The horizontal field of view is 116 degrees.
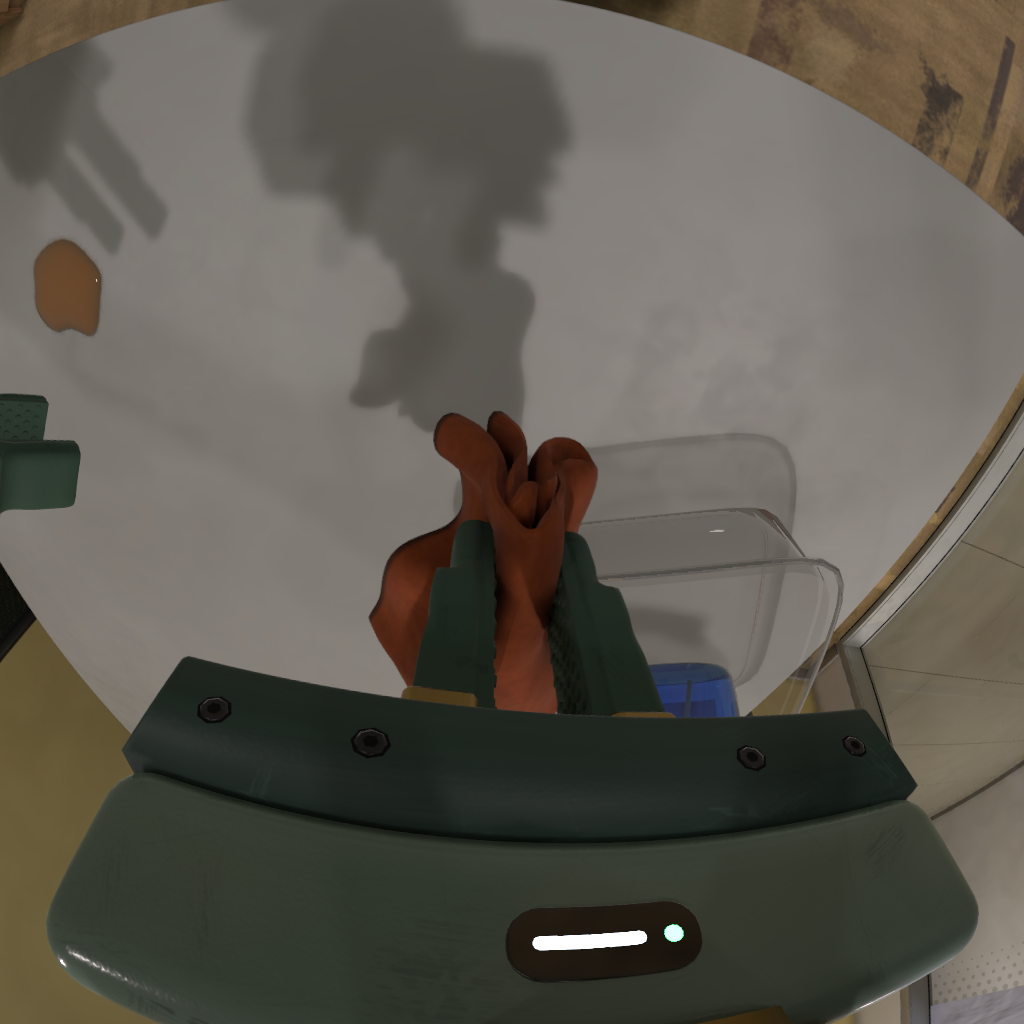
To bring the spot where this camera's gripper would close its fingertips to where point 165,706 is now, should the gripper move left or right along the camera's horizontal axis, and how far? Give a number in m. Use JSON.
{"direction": "left", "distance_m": 0.046}

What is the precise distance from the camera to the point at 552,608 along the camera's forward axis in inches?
5.06

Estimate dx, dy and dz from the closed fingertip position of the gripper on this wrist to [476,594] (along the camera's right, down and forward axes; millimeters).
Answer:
(-10, 5, -42)

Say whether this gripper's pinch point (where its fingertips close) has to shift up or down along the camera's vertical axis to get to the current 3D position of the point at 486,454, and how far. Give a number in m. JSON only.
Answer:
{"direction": "up", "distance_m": 0.029}

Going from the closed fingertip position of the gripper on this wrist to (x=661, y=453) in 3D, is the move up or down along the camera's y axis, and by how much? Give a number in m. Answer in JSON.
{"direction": "up", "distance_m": 0.043}

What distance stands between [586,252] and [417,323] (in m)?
0.084

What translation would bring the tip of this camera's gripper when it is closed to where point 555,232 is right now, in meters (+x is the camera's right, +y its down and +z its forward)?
(0.016, -0.130, 0.037)

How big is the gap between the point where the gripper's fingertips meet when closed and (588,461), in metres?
0.037

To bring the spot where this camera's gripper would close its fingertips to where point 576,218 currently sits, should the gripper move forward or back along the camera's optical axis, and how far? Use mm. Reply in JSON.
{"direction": "forward", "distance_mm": 32}

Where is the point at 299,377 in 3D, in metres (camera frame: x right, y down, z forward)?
(-0.114, -0.072, 0.249)

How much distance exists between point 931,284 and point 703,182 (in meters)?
0.125

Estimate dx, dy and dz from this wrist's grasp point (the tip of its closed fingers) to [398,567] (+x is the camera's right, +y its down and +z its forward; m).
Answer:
(-0.041, 0.006, 0.019)

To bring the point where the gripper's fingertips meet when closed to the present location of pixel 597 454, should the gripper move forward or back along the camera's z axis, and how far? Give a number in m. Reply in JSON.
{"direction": "forward", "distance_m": 0.106}

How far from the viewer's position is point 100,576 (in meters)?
0.423

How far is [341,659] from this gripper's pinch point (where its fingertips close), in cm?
33.7

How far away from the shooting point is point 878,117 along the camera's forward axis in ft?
1.840

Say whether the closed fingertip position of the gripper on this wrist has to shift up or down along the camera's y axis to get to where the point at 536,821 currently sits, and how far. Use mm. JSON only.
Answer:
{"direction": "down", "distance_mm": 21}

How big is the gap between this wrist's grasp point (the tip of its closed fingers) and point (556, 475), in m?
0.028

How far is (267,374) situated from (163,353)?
0.257 feet

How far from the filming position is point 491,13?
0.129 meters
